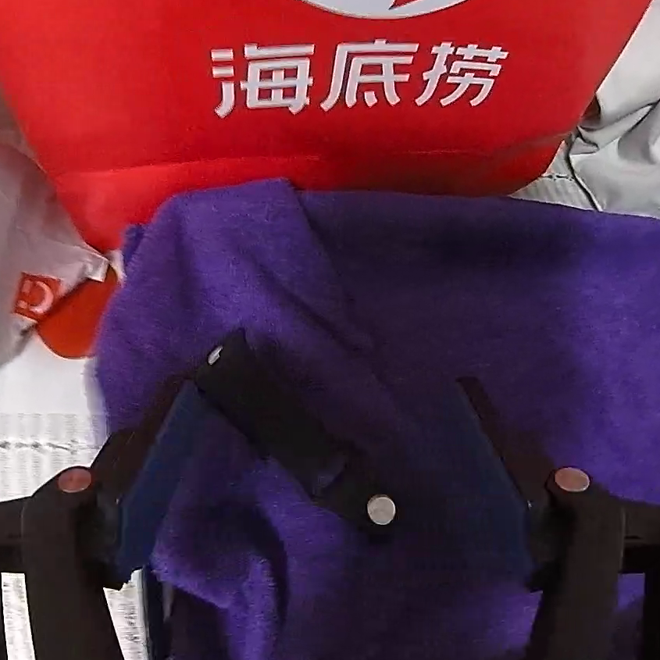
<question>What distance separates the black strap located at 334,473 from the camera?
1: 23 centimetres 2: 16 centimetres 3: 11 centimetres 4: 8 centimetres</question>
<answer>2: 16 centimetres</answer>
